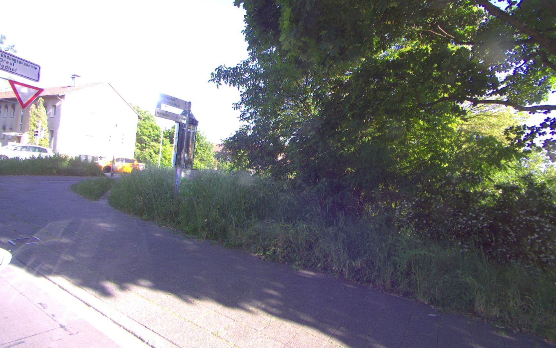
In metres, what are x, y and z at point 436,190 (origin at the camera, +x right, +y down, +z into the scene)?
(3.79, 0.21, 6.88)

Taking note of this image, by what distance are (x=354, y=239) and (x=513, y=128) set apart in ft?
15.2

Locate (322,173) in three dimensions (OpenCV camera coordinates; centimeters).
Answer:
(150, -29, 993)

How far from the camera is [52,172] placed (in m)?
12.9

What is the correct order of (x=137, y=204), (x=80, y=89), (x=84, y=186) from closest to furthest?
(x=137, y=204) → (x=84, y=186) → (x=80, y=89)

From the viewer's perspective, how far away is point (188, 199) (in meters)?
7.15

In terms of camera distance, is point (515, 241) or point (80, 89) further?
point (80, 89)

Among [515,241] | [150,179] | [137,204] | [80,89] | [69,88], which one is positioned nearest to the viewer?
[515,241]

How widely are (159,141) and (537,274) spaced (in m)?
42.3

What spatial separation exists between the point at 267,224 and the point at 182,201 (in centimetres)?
231

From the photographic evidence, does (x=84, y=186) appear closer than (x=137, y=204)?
No

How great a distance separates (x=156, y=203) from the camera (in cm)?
700

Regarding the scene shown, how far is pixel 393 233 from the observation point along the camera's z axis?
5.56 metres

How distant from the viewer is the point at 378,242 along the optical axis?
17.2 ft

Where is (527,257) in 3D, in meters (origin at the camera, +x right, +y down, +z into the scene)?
(5.00, 1.48, 5.76)

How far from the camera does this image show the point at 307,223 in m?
6.56

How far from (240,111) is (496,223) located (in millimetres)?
8383

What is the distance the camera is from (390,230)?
6.04m

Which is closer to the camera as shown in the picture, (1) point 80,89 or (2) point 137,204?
(2) point 137,204

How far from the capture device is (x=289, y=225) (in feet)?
17.7

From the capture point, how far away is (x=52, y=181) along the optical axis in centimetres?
1087

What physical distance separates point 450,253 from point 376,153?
2318 mm

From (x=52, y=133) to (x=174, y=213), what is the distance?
120 ft
